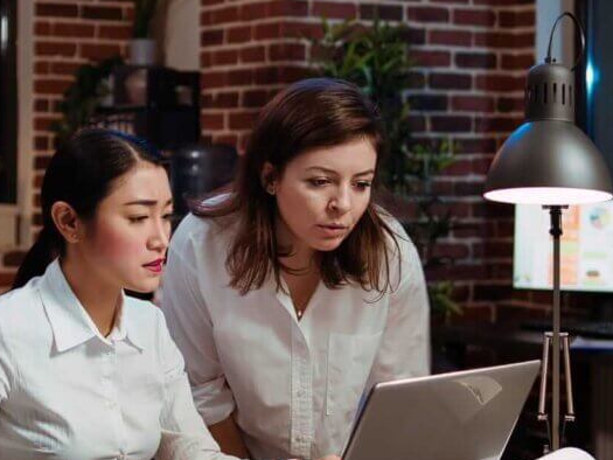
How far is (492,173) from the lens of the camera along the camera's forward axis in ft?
7.51

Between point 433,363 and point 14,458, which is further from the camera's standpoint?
point 433,363

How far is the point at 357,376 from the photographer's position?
279 centimetres

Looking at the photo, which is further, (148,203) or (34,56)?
(34,56)

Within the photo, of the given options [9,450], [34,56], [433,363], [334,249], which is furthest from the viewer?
[34,56]

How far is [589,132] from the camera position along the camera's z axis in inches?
214

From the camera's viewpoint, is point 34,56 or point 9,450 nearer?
point 9,450

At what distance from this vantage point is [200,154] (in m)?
4.98

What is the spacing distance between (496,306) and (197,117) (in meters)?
1.28

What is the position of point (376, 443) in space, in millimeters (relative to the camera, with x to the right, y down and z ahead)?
(82, 251, 1805)

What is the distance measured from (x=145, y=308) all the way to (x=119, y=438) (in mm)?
231

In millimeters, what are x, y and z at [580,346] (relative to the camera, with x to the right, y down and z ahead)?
(782, 331, 4401)

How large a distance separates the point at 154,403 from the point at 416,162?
2850 mm

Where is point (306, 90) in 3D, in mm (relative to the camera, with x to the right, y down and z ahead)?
(0, -244, 2660)

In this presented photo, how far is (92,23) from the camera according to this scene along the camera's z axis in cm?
620

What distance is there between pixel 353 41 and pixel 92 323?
2.80 meters

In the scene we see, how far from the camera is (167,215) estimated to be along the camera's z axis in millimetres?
2331

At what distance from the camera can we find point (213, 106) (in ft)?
17.5

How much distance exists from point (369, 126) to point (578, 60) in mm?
465

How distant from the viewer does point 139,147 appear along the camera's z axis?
2.32 meters

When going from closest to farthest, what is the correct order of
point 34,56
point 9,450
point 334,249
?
point 9,450, point 334,249, point 34,56

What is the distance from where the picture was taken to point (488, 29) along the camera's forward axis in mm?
5462

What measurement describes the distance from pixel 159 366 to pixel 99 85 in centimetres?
372
